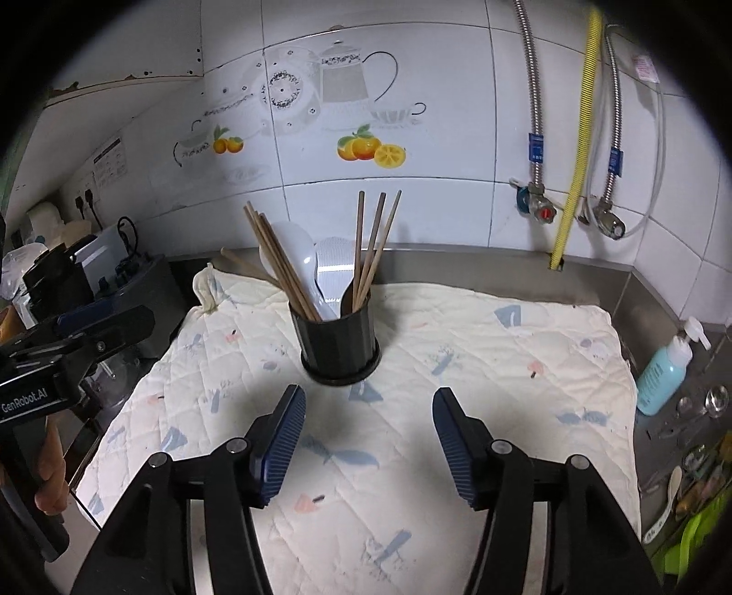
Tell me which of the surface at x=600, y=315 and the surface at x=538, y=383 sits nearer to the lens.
The surface at x=538, y=383
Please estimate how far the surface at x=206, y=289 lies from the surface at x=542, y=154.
About 62.9 cm
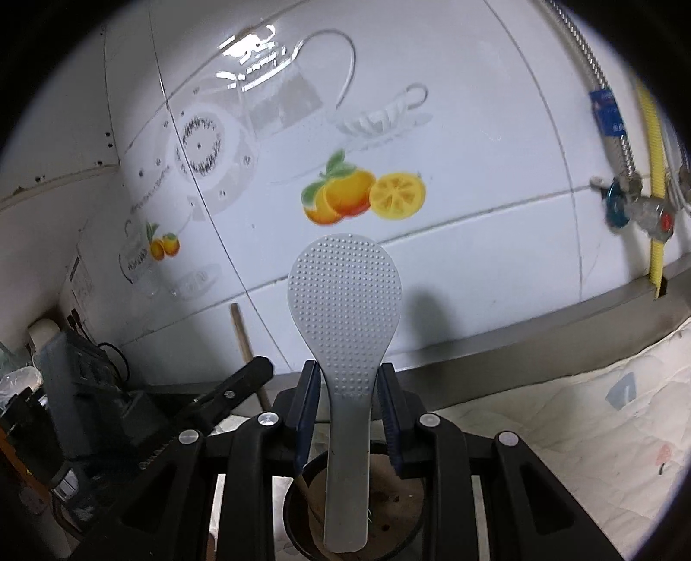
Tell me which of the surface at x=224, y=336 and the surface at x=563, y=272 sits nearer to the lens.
The surface at x=563, y=272
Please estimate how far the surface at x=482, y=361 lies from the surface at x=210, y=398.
About 21.8 cm
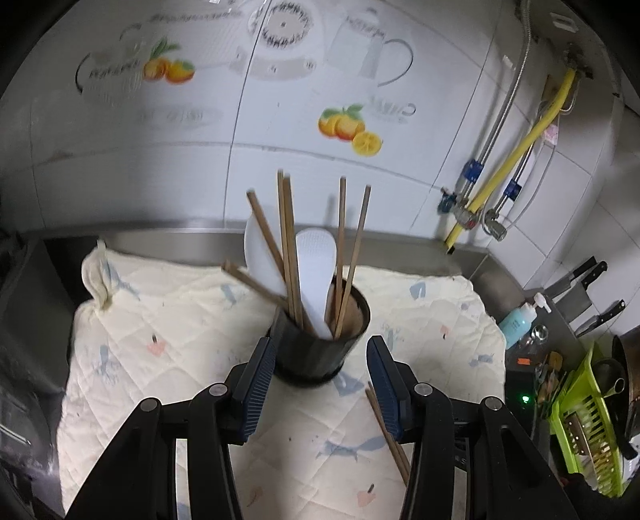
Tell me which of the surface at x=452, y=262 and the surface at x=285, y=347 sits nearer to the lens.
The surface at x=285, y=347
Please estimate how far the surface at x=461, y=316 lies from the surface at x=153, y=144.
About 63.8 cm
